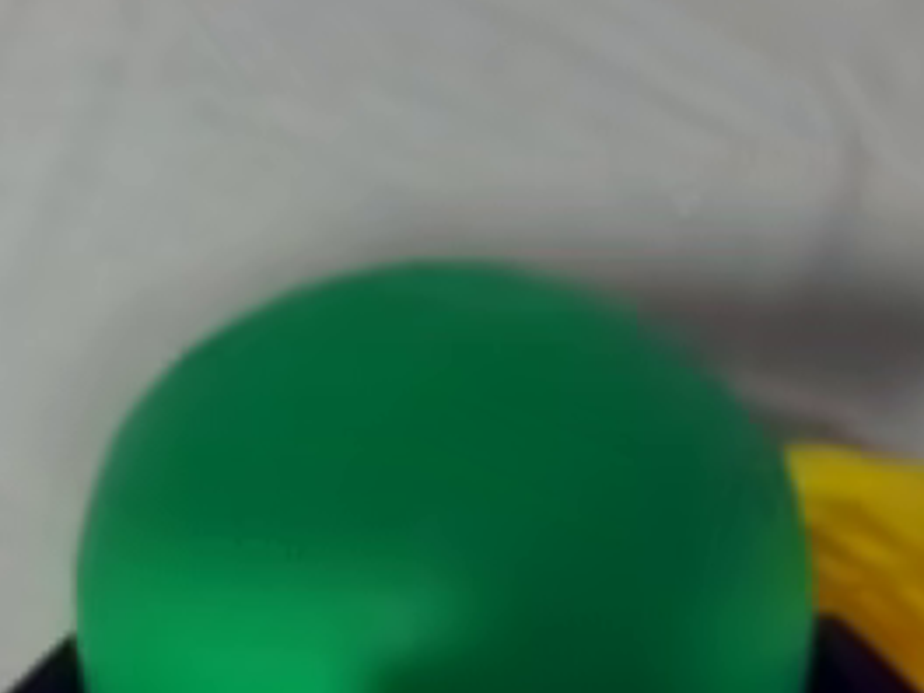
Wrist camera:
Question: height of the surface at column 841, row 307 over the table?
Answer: 0.0in

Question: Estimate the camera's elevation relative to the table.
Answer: 11.8in

